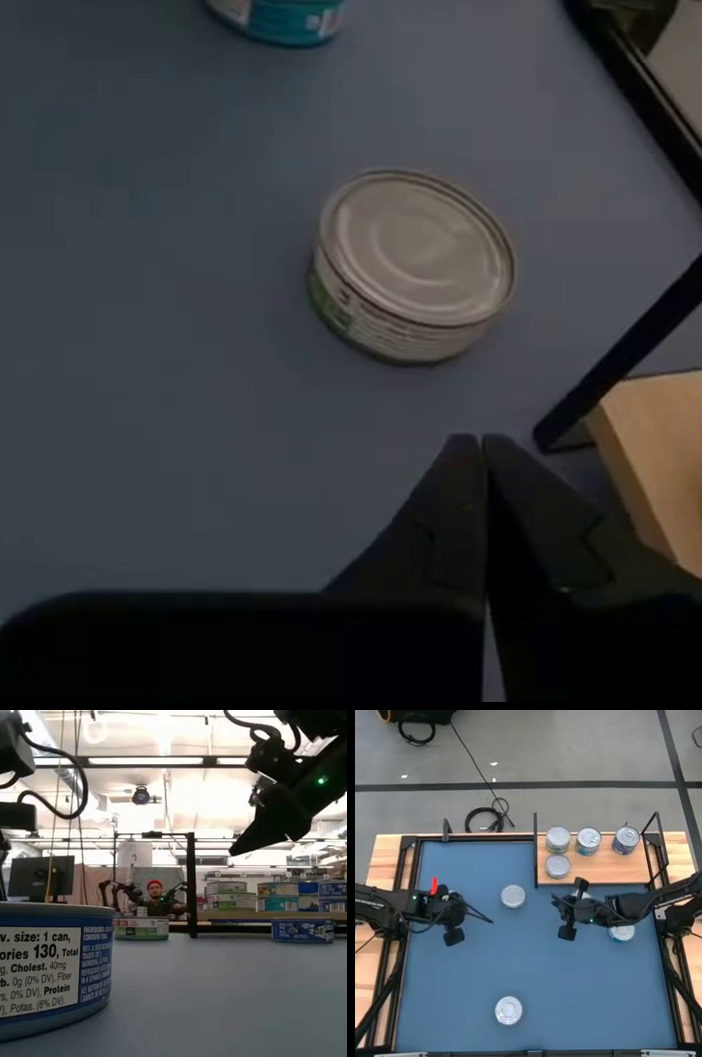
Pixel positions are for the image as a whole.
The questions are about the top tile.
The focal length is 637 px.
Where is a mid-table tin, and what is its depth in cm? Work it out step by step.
Position in the image: (414, 238)
Edge pixels: (316, 238), (505, 301)
Apparent size = √((505 − 316)² + (301 − 238)²) = 199 px
Actual size ≈ 8.0 cm
Distance from the camera = focal length × actual size ÷ apparent size = 637 × 8.0 ÷ 199 = 25.6 cm
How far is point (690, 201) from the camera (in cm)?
41.9
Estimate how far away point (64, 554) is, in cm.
18.7
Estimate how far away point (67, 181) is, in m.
0.26
